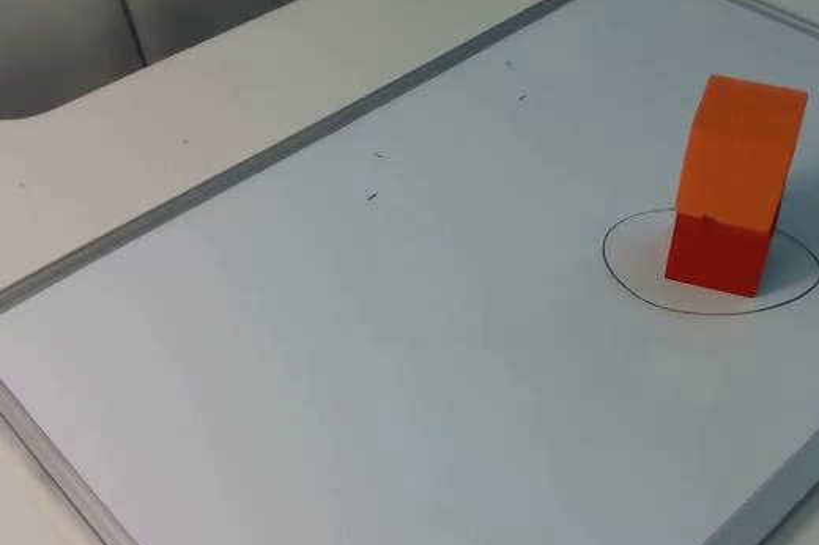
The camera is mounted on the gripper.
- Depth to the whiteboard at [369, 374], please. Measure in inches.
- Around 19.8in.
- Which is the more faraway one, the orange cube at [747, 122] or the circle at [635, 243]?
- The circle.
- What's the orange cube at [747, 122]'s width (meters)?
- Around 0.049m.
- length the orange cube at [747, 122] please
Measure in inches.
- Around 4.3in.
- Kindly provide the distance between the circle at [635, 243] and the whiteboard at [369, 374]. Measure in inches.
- Around 6.8in.
